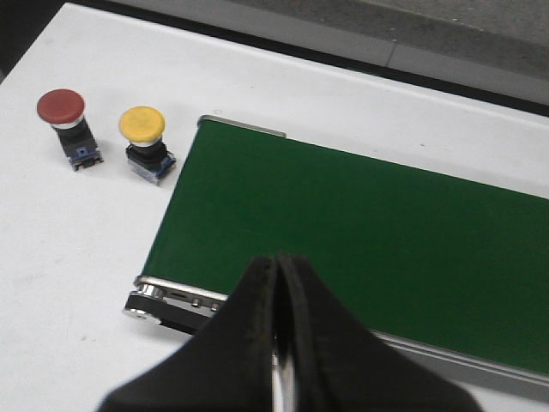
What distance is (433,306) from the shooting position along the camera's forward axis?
31.0cm

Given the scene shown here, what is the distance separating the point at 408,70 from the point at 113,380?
17.86 inches

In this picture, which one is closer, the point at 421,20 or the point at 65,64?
the point at 421,20

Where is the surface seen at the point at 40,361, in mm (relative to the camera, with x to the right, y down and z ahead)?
(-179, 133, 323)

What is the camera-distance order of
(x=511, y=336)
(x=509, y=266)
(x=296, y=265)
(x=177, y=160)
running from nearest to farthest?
(x=296, y=265), (x=511, y=336), (x=509, y=266), (x=177, y=160)

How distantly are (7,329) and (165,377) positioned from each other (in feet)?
1.12

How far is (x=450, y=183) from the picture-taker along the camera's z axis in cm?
36.8

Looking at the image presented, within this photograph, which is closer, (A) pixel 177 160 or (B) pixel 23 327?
(B) pixel 23 327

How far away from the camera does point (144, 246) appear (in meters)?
0.38

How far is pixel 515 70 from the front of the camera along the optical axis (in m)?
0.47

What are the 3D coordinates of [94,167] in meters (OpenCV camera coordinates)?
(-0.177, -0.019, 0.416)

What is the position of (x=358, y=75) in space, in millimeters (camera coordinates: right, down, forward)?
(104, -137, 522)

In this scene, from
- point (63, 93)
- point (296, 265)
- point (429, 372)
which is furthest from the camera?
point (63, 93)

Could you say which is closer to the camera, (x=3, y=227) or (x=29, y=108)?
(x=3, y=227)

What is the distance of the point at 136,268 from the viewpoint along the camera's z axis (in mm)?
369

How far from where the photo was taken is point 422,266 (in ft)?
1.07

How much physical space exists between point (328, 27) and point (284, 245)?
0.949 feet

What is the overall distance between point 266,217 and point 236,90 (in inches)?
8.27

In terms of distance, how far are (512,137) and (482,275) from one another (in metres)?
0.24

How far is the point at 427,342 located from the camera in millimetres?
296

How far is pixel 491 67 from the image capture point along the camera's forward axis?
476 mm

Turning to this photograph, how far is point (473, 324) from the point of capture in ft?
1.00

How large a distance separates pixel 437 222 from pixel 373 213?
5.3 centimetres
